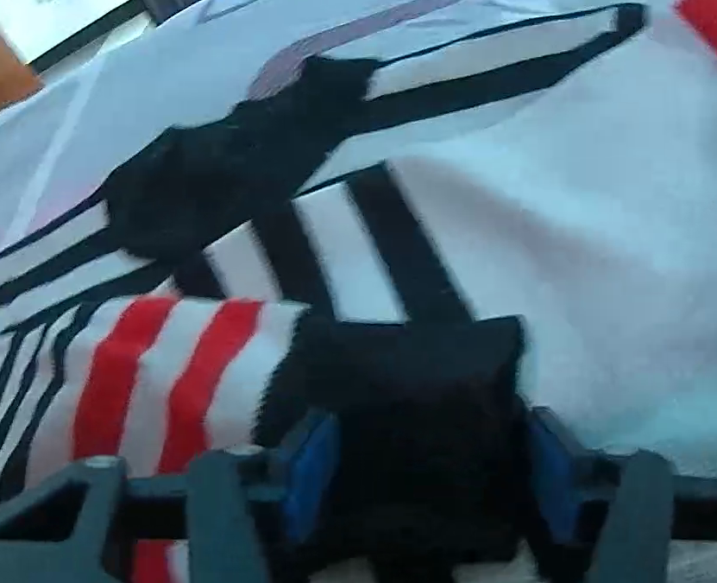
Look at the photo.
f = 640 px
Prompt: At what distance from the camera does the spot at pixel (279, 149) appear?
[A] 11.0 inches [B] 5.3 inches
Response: A

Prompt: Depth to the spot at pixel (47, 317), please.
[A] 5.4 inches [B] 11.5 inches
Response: B

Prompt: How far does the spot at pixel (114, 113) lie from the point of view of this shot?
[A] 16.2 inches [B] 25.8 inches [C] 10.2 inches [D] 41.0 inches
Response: A

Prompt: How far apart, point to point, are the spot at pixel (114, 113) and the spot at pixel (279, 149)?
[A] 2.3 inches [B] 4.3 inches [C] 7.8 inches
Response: C

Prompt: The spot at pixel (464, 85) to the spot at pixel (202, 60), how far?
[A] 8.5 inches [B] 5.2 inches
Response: A

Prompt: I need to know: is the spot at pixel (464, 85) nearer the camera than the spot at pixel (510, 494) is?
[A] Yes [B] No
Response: B

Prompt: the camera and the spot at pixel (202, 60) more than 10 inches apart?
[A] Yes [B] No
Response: A

